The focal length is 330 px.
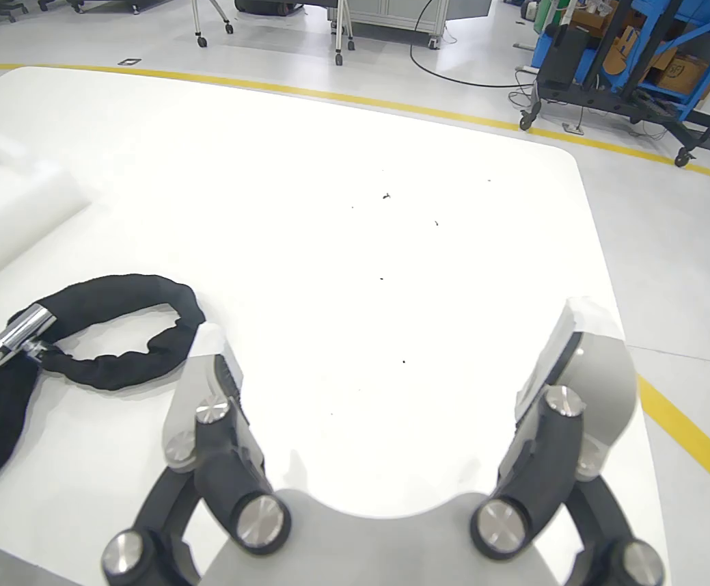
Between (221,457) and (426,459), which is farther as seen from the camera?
(426,459)

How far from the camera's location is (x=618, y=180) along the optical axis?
160.6cm

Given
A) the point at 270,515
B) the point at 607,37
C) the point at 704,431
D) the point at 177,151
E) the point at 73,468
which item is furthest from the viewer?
the point at 607,37

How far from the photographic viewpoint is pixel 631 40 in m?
1.854

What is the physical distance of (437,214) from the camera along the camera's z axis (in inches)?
14.95

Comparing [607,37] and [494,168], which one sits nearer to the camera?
[494,168]

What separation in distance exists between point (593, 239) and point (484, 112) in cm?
209.0

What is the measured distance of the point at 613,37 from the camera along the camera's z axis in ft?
5.496

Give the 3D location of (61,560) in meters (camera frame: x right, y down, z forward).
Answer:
(-0.183, 0.165, 0.186)

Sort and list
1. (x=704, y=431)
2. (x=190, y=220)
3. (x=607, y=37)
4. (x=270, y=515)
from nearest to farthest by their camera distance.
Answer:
(x=270, y=515) < (x=190, y=220) < (x=704, y=431) < (x=607, y=37)

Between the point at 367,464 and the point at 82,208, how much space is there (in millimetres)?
402

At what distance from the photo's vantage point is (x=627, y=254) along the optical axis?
1.274 metres

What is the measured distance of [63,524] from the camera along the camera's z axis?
19.8cm

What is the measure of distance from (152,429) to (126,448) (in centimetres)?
2.0

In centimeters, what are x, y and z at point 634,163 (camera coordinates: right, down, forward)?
(161.1, -74.9, 173.3)

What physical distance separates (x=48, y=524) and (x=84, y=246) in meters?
0.251

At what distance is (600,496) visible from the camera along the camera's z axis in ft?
0.229

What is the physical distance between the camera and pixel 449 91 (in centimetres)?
222.1

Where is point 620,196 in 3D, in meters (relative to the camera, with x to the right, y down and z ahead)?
(1.339, -0.486, 1.525)

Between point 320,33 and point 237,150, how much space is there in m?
3.140

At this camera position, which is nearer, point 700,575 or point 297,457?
point 297,457

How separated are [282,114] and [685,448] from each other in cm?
131.8

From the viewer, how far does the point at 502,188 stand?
1.355 feet
